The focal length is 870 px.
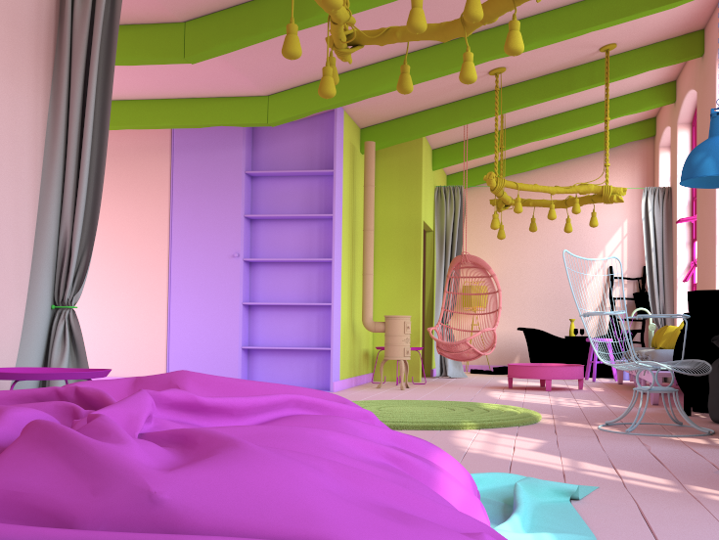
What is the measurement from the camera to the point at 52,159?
478 centimetres

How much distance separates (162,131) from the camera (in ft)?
31.7

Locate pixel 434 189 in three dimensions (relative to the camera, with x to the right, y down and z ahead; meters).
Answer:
(1.11, -1.18, 12.69)

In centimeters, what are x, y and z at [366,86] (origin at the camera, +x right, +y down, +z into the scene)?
(7, -176, 840)

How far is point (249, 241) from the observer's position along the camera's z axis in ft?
31.5

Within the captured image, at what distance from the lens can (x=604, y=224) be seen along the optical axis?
13.9 meters

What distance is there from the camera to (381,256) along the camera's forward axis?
37.1ft

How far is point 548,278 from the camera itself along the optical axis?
46.1 ft

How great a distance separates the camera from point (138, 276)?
9602mm

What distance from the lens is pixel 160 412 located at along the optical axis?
221 centimetres

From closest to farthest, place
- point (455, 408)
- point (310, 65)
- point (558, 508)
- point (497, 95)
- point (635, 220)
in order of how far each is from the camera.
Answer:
point (558, 508) → point (455, 408) → point (310, 65) → point (497, 95) → point (635, 220)

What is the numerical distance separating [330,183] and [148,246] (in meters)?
2.10

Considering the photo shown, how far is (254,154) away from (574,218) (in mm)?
6387

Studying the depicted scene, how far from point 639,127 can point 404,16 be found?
7.50m

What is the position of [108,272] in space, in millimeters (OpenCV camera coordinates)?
(-2748, 31, 9679)

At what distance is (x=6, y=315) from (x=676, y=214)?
9403 mm

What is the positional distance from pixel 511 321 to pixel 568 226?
4.30 meters

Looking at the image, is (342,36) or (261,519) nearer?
(261,519)

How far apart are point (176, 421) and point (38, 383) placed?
106 inches

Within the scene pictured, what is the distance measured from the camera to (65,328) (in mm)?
4739

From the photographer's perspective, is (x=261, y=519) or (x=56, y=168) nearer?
(x=261, y=519)

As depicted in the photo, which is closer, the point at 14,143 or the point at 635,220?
the point at 14,143

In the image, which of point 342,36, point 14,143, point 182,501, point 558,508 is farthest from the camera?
point 342,36
